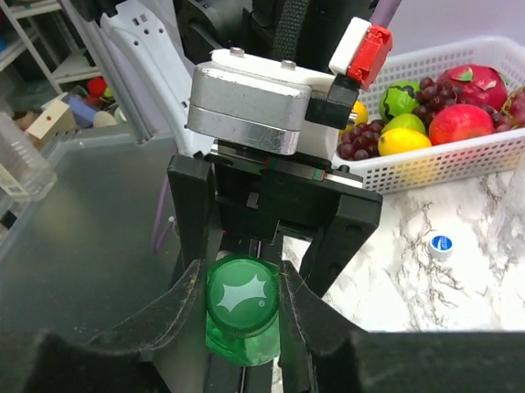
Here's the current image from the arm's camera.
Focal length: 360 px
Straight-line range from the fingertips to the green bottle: 1.0 cm.
